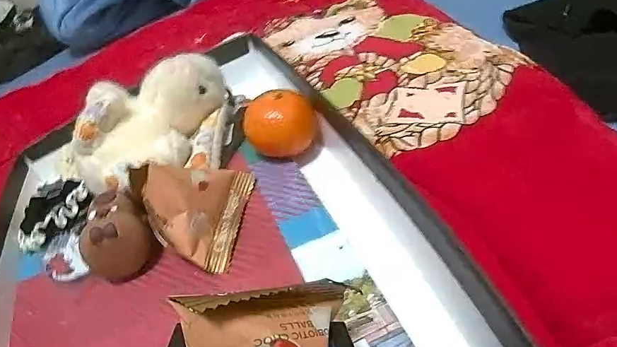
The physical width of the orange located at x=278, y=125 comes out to 3.8 centimetres.
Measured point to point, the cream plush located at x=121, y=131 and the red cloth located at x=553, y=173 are 21.8 centimetres apart.
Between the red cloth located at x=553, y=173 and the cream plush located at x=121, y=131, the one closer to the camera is the red cloth.
